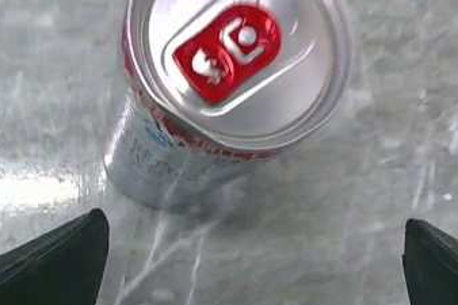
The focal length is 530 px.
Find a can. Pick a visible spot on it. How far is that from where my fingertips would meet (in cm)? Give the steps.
Where the fingertips would meet: pixel (253, 229), depth ≈ 14.9 cm
Can: pixel (236, 39), depth ≈ 11.5 cm
Ahead = object depth - fingertip depth = 11.5 - 14.9 = -3.4 cm
Right of the fingertips ≈ -0.2 cm
Down from the fingertips ≈ -4.5 cm
Distance = √(ahead² + right² + down²) = √((-3.4)² + (-0.2)² + (-4.5)²) = 5.6 cm
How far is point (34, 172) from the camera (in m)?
0.220
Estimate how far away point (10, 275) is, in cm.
9.7
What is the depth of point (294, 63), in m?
0.120
